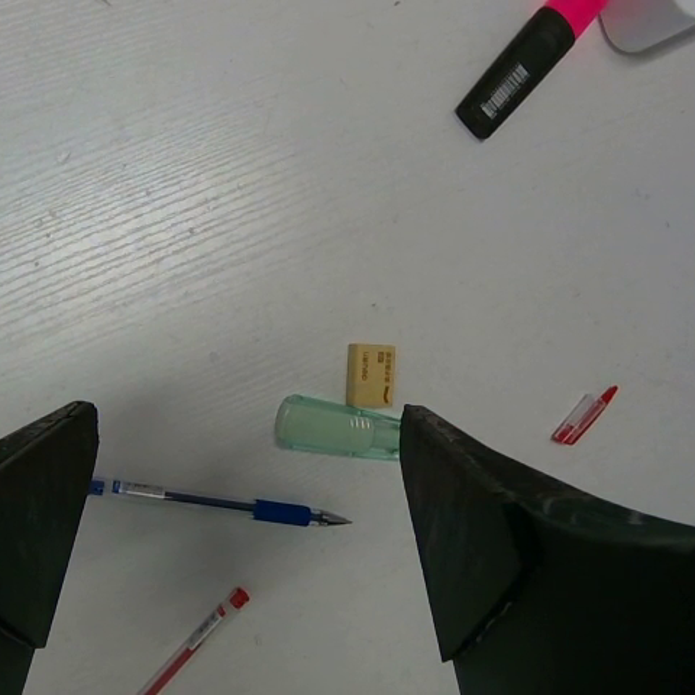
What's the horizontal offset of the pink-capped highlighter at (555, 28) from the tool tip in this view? Compared with the fingertips, the pink-capped highlighter at (555, 28) sits off to the side by 0.158 m to the right.
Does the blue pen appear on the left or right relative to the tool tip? The side of the gripper that the blue pen is on is the right.
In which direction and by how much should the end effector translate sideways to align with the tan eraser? The left/right displacement of the tan eraser relative to the tool tip is 0.059 m to the right.
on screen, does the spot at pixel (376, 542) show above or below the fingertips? In the photo, the spot at pixel (376, 542) is below the fingertips.
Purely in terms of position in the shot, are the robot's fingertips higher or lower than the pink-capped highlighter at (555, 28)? In the shot, the robot's fingertips appear lower than the pink-capped highlighter at (555, 28).
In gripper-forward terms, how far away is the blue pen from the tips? Looking down the gripper's axis, the fingertips are behind the blue pen by 0.040 m.
